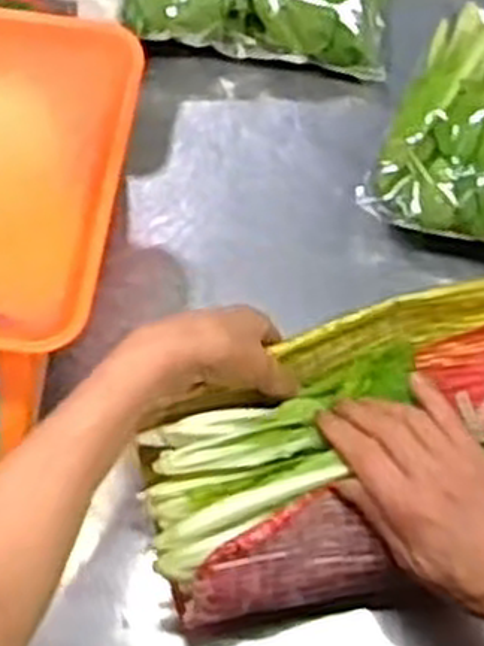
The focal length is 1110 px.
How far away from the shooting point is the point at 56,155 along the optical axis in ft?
2.212

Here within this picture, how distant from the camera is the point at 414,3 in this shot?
2.806 feet

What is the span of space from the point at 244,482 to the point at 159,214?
23.1 cm

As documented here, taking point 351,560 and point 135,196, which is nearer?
point 351,560

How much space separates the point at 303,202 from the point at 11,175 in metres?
0.223

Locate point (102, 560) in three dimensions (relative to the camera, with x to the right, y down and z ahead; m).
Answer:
(-0.086, 0.146, 0.683)

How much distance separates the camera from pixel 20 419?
2.161ft

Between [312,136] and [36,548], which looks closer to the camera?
[36,548]

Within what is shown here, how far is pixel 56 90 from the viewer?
0.691 meters

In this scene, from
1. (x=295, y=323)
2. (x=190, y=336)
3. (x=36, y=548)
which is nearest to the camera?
(x=36, y=548)

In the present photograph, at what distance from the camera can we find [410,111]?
0.774 metres

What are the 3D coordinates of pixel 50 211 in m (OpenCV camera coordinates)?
(-0.114, -0.067, 0.657)

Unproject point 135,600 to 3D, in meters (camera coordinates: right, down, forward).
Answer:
(-0.065, 0.168, 0.672)

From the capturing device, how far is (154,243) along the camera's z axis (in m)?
0.779

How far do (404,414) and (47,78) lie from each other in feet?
0.997

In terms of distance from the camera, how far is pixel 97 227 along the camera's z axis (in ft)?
2.127

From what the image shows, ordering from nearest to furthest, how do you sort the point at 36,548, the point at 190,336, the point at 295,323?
1. the point at 36,548
2. the point at 190,336
3. the point at 295,323

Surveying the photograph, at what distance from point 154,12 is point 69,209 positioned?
0.703ft

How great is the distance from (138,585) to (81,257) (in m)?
0.203

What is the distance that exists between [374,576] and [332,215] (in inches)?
10.79

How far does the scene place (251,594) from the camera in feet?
2.012

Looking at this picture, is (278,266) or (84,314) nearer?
(84,314)

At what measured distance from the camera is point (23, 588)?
1.591 feet
